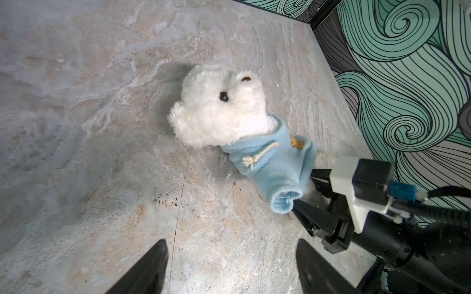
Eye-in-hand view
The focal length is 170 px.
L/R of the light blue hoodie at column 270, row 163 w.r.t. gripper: Right.
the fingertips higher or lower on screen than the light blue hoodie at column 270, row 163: Lower.
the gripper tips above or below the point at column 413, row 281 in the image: Above.
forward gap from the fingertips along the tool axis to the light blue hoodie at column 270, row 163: 13.3 cm.
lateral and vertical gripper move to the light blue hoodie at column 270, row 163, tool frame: Right 5.5 cm; down 2.7 cm.
